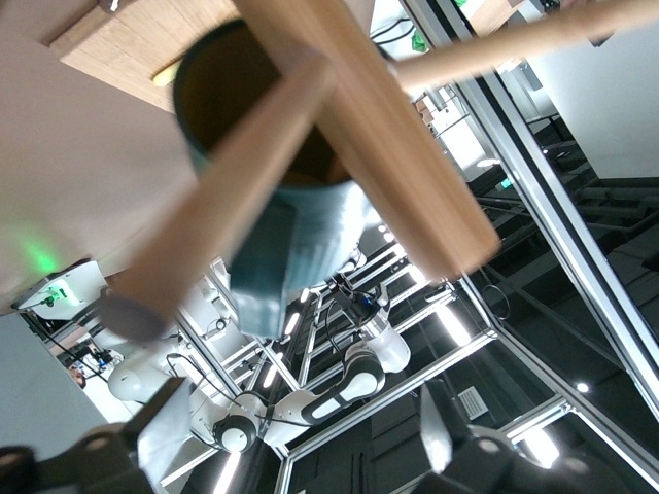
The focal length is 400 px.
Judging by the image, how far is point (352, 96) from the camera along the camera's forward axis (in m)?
0.097

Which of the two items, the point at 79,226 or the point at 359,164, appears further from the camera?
the point at 79,226

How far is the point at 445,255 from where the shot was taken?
10.2 centimetres

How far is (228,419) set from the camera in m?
1.096

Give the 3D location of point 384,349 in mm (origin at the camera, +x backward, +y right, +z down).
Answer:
(-1123, 146, 276)

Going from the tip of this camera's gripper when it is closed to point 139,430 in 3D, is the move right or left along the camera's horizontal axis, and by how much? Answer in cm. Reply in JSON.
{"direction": "left", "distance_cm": 4.6}

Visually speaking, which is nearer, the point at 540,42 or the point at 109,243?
the point at 540,42

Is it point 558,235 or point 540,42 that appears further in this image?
point 558,235

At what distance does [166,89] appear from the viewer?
51.9 cm

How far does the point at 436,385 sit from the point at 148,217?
3.781ft

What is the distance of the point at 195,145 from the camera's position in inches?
4.97

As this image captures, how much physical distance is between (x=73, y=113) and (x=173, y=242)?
51.0cm

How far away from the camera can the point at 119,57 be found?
40.2 cm

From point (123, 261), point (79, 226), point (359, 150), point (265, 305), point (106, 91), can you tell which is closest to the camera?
point (359, 150)

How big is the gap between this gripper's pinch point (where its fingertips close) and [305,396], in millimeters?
1026

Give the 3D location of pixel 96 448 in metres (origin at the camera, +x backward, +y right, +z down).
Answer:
(-0.102, -0.061, 0.051)

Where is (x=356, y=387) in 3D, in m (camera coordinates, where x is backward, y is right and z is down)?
(-1.020, 0.062, 0.349)

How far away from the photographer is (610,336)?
59.5 centimetres

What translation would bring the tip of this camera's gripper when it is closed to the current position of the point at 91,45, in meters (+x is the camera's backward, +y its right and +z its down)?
(-0.198, -0.211, -0.251)

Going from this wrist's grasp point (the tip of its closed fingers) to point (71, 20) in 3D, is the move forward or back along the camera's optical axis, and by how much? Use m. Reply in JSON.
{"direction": "forward", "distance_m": 0.181}

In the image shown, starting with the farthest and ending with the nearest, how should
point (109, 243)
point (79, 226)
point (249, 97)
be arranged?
point (109, 243)
point (79, 226)
point (249, 97)

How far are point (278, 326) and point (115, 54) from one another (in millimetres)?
394

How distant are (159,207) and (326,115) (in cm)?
113.3

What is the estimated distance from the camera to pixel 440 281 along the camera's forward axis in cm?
10.8

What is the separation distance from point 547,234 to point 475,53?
50.4 centimetres

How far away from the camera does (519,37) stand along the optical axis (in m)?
0.115

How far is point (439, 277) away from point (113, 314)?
0.076 meters
